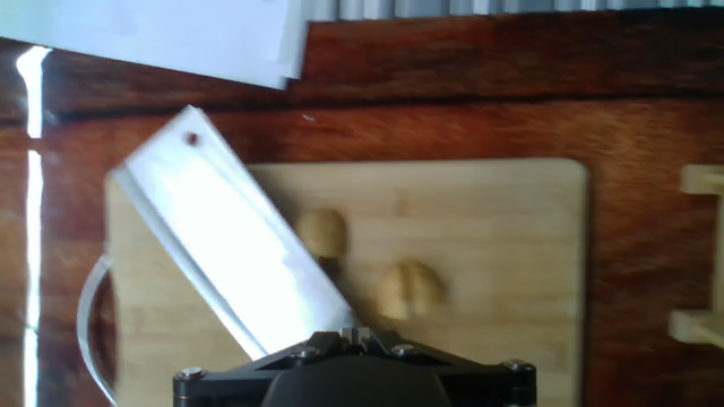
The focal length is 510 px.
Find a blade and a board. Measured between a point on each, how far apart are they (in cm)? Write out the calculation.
Blade: at (227, 237), depth ~ 34.8 cm
Board: at (481, 216), depth ~ 36.3 cm
Gap across the image ~ 17.7 cm
Depth gap = 36.3 - 34.8 = 1.5 cm
Straight-line distance = sqrt(gap across the image**2 + depth gap**2) = sqrt(17.7**2 + 1.5**2) = 17.8 cm
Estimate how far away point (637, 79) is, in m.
0.377
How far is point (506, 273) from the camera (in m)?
0.367
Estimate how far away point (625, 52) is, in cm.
37.6
